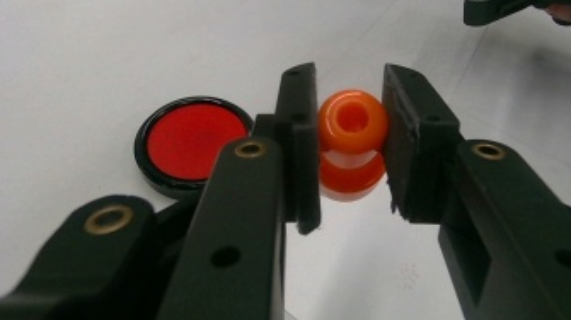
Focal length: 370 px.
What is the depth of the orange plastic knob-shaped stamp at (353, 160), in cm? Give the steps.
Real size: about 3.2 cm
Edge pixels: (353, 91), (353, 200)
Size in the image = 200 - 91 = 109 px
Distance = focal length * real size / size in the image = 370 * 3.2 / 109 = 10.9 cm
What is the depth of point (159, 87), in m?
0.249
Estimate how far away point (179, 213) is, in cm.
7.5
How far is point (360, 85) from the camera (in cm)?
28.3
